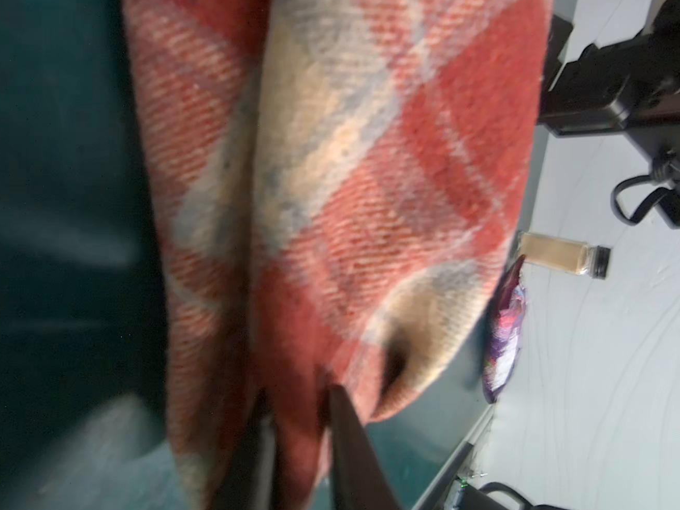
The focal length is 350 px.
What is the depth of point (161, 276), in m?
0.095
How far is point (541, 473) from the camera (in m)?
0.605
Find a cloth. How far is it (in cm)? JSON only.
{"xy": [336, 42], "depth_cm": 6.2}
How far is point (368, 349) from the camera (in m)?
0.087
